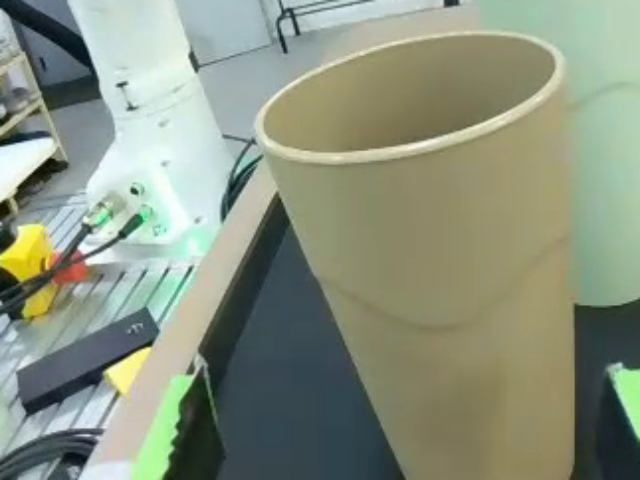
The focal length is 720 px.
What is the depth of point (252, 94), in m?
3.442
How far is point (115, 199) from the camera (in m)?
0.769
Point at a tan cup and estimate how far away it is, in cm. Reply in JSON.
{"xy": [417, 153], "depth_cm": 15.8}
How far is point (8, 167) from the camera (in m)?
1.001
